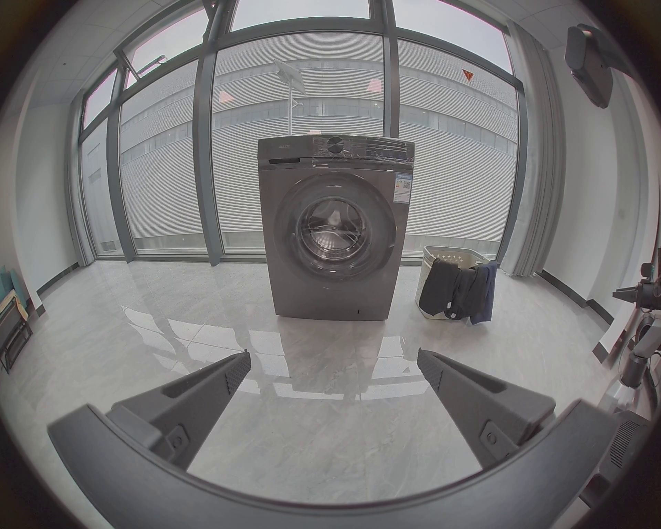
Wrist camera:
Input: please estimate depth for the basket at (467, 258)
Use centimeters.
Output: 95.7 centimeters
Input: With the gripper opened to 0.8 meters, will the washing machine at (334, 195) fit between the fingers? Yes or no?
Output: yes
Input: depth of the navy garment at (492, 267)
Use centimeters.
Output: 71.9 centimeters
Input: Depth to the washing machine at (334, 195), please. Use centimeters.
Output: 64.1 centimeters
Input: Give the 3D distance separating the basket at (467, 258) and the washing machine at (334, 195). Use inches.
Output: 36.5 inches
